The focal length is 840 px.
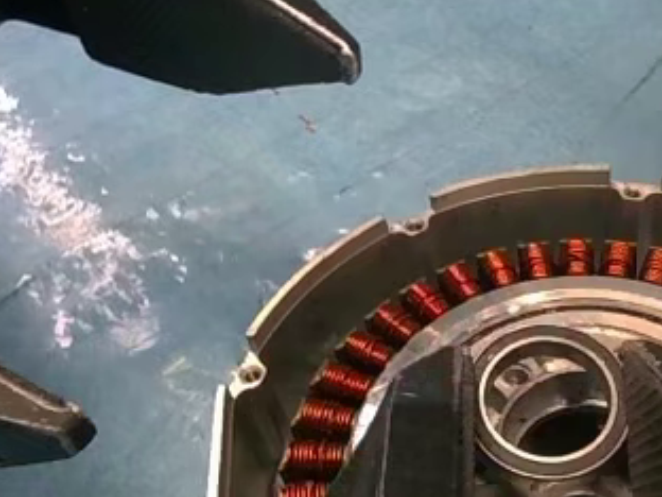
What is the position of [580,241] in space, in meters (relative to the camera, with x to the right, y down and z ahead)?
(0.039, -0.001, 0.127)

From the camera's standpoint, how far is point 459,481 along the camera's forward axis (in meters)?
0.07

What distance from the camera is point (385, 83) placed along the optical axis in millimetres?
207

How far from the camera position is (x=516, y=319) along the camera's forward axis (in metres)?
0.12

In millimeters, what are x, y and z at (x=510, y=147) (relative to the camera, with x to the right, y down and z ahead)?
(40, -22, 182)

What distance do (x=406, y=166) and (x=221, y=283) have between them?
4.8 cm

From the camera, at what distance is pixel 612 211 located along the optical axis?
126 mm

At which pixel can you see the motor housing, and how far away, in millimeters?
[610,410], 96 millimeters

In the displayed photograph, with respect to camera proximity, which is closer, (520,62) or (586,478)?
(586,478)

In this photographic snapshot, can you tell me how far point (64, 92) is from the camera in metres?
0.23

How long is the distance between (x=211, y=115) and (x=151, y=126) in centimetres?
1.5

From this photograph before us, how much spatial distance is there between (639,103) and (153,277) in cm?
11.3

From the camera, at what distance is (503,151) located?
18.2 centimetres

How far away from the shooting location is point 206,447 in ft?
0.48

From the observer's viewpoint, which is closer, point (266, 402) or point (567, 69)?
point (266, 402)

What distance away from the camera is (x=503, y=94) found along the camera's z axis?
19.5 cm

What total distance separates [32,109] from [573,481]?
0.18 meters

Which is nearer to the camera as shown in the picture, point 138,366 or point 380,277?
point 380,277
